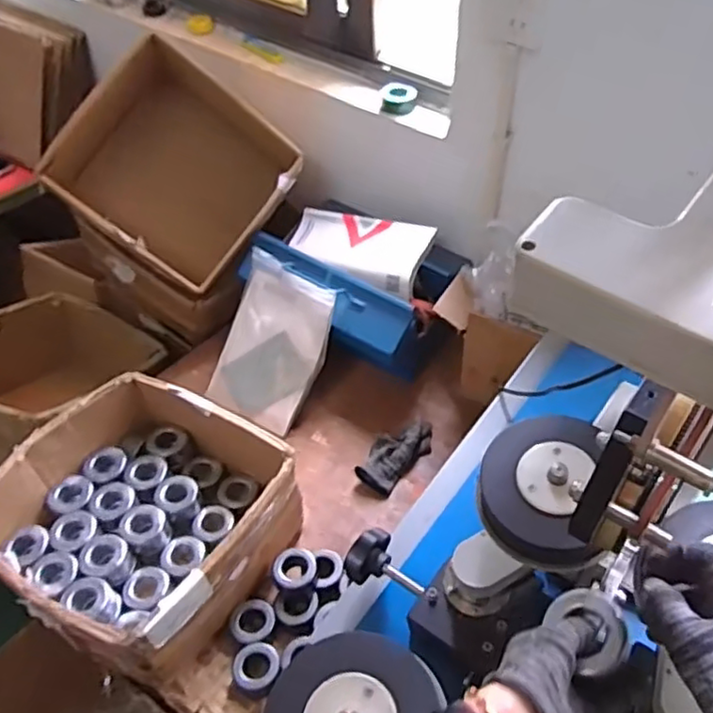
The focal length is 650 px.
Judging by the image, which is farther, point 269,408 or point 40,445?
point 269,408

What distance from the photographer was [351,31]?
126.6 cm

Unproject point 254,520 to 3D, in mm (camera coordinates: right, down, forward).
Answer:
(-131, 218, 862)

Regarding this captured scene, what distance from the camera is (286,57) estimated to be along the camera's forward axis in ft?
4.387

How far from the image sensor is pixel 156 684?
0.851 metres

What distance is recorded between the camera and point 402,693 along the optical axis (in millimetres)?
470

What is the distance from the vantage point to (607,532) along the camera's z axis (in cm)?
48.5

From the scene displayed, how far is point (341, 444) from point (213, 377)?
10.59 inches

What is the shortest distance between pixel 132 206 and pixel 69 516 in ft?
2.055

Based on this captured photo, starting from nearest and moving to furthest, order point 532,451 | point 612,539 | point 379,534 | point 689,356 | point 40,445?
point 689,356 < point 612,539 < point 532,451 < point 379,534 < point 40,445

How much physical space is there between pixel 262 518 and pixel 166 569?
178 mm

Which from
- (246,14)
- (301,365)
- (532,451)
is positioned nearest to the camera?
(532,451)

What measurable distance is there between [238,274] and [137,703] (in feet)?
2.425

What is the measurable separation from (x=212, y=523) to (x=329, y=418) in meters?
0.295

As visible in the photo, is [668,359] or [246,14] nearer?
[668,359]

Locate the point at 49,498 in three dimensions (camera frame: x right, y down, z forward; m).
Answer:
(-0.442, 0.210, 0.989)

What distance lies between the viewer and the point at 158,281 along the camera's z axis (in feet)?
4.175

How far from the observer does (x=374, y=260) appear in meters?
1.166

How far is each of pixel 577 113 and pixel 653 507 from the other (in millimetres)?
658

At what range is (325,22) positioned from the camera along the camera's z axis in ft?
4.181

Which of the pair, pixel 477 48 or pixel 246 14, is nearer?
pixel 477 48

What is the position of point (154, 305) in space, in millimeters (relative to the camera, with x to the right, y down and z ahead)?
(-388, -94, 1334)

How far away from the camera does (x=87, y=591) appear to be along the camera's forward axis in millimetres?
887
